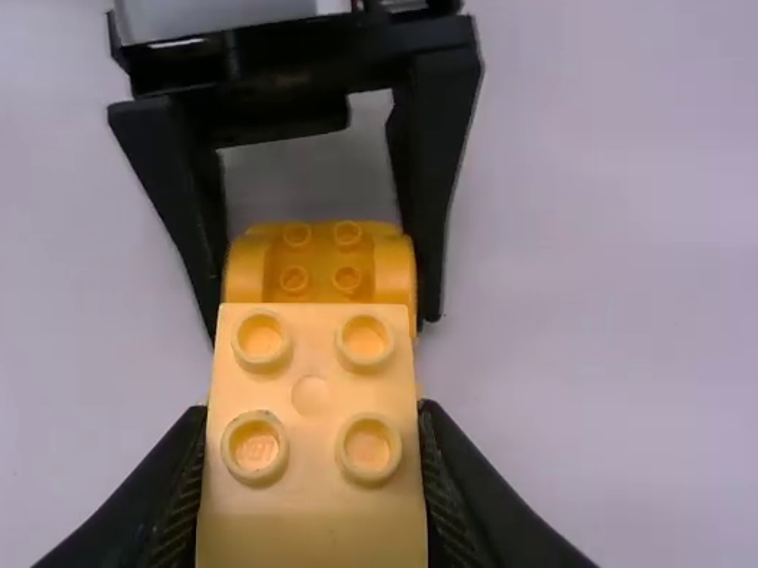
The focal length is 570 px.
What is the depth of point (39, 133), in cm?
24.8
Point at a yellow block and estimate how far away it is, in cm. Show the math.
Location: (311, 453)
Edges: (206, 436), (417, 436)
Apparent size = 417 - 206 = 211 px
True size ≈ 3.1 cm
Depth = focal length * true size / apparent size = 570 * 3.1 / 211 = 8.4 cm
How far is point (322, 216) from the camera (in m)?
0.217
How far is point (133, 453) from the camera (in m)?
0.171
